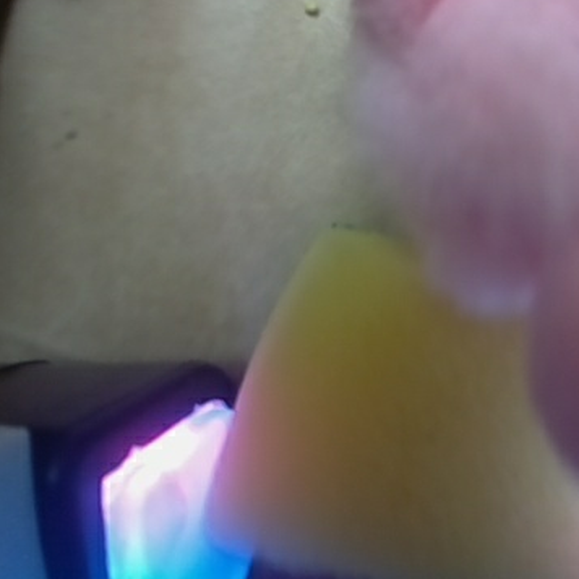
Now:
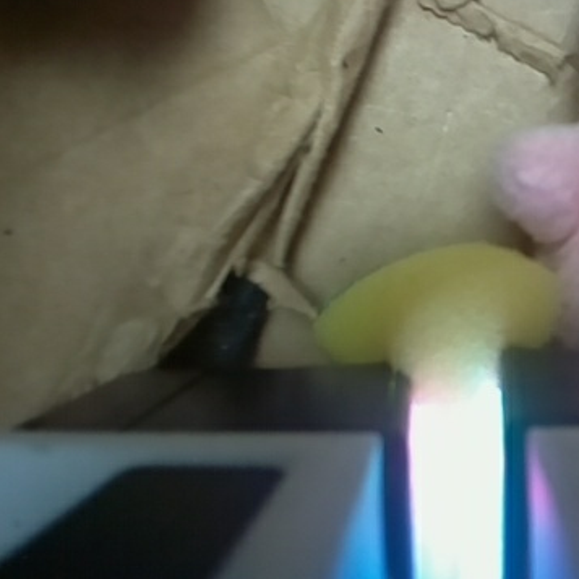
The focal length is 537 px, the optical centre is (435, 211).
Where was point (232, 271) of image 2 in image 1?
out of view
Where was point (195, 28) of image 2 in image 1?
out of view
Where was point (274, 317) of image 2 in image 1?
out of view
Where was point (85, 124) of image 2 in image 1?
out of view
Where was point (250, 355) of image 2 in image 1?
[4, 39]
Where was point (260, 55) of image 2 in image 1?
out of view
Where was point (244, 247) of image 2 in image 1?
out of view
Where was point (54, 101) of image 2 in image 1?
out of view
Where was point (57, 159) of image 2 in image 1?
out of view
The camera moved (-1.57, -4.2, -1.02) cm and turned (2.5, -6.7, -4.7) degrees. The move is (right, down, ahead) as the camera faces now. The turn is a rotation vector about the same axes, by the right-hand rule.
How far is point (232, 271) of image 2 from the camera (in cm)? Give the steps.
Match in image 1: out of view, so can't triangulate
Depth ≈ 6.8 cm
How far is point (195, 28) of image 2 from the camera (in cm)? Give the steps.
Match in image 1: out of view, so can't triangulate
Depth ≈ 7.4 cm
